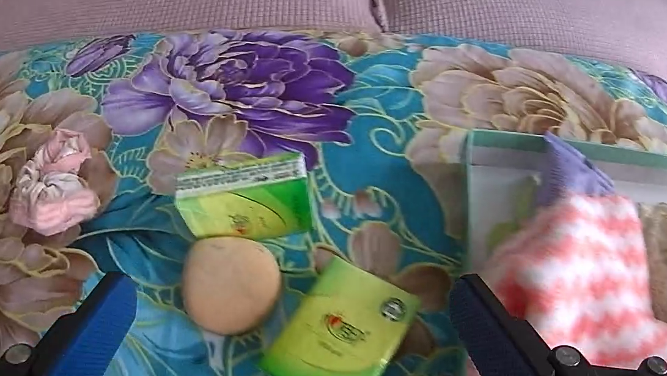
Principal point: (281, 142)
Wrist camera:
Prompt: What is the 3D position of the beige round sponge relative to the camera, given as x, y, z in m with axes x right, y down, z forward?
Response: (-0.026, 0.054, 0.168)

